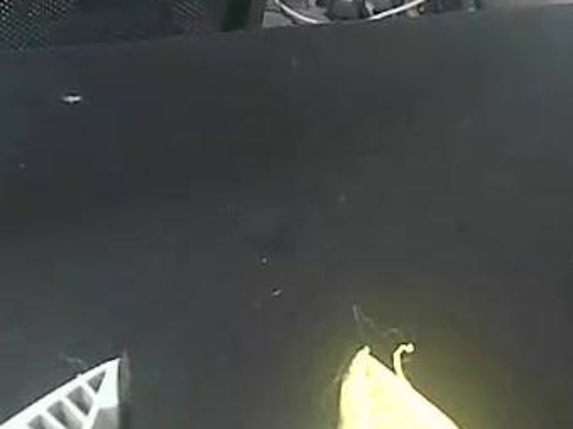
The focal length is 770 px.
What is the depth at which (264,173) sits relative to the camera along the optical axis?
0.42 m

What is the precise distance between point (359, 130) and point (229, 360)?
169 millimetres

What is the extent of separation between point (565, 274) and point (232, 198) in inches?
6.43

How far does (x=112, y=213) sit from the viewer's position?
390mm

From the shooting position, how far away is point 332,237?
386mm

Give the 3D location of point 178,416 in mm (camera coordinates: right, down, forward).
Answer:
(-45, 84, 314)

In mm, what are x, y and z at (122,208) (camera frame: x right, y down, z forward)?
(-85, -3, 393)

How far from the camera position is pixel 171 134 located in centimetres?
43.4

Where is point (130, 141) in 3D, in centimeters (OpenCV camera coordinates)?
(-8.8, -4.2, 42.9)

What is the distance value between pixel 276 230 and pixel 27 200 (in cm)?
13.2

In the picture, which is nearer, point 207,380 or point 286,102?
point 207,380

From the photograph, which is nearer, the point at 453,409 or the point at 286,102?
the point at 453,409

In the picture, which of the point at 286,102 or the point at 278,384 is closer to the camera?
the point at 278,384

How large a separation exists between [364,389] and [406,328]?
0.775 feet

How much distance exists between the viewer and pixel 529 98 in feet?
1.53

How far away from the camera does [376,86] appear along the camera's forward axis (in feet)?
1.54

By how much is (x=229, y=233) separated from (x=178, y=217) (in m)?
0.03

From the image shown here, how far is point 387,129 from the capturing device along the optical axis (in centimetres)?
44.4

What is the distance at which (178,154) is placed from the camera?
0.42 metres

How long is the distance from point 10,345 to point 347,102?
237 mm

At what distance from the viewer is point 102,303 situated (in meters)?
0.35
